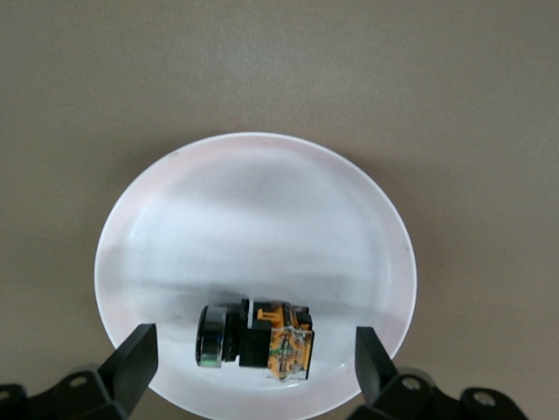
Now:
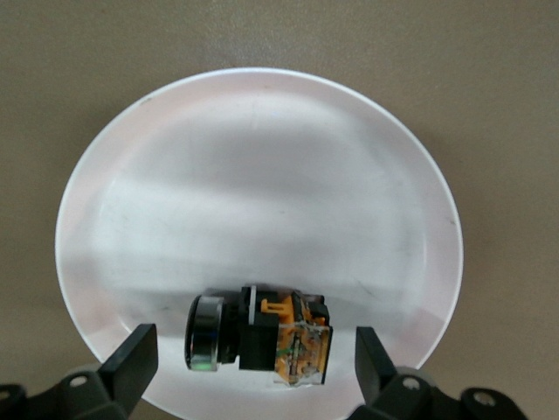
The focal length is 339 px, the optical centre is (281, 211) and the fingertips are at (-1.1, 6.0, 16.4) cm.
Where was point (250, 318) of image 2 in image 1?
[249, 323]
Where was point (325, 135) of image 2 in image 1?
[309, 179]
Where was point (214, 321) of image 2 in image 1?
[219, 326]
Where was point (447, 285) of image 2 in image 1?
[406, 300]
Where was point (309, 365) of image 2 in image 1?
[295, 363]
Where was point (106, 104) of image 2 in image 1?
[140, 153]
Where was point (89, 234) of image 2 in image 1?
[120, 255]
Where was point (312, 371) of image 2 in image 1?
[298, 368]
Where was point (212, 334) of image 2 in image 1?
[218, 337]
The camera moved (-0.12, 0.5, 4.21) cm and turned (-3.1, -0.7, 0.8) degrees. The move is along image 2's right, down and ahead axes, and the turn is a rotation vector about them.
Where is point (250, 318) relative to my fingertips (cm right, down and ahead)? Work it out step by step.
Same point in image 1: (249, 323)
Lens distortion: small
Corrected for the turn = (249, 323) rotated by (3.1, 0.7, -0.8) degrees = (255, 303)
Disparity in y = 303 − 318 = -15 px
Pixels from centre = 303 − 211 = 92 px
Depth = (focal length × move down − pixels from centre × move ahead) ÷ disparity = (339 × 0.5 − 92 × 4.21) ÷ (-15) = (169.5 − 387.32) ÷ (-15) = -217.82 ÷ (-15) = 14.5 cm
Right of the camera = (x − centre x) × depth ÷ focal length = (250 − 281) × 14.5 ÷ 339 = -1.3 cm
Down from the camera = (y − centre y) × depth ÷ focal length = (318 − 211) × 14.5 ÷ 339 = 4.6 cm
From the fingertips = (right, down, depth) − fingertips = (-1.3, 4.6, 14.5) − (-1.1, 6.0, 16.4) = (-0.2, -1.4, -1.9) cm
Between the fingers? maybe
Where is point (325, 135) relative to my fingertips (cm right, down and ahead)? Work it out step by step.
Same point in image 1: (309, 179)
Lens distortion: small
Corrected for the turn = (309, 179) rotated by (3.1, 0.7, -0.8) degrees = (313, 160)
Disparity in y = 160 − 135 = 25 px
Pixels from centre = 160 − 211 = -51 px
Depth = (focal length × move down − pixels from centre × move ahead) ÷ disparity = (339 × 0.5 − (-51) × 4.21) ÷ 25 = (169.5 − (-214.71)) ÷ 25 = 384.21 ÷ 25 = 15.4 cm
Right of the camera = (x − centre x) × depth ÷ focal length = (325 − 281) × 15.4 ÷ 339 = 2.0 cm
Down from the camera = (y − centre y) × depth ÷ focal length = (135 − 211) × 15.4 ÷ 339 = -3.5 cm
From the fingertips = (right, down, depth) − fingertips = (2.0, -3.5, 15.4) − (-1.1, 6.0, 16.4) = (3.1, -9.5, -1.0) cm
Between the fingers? no
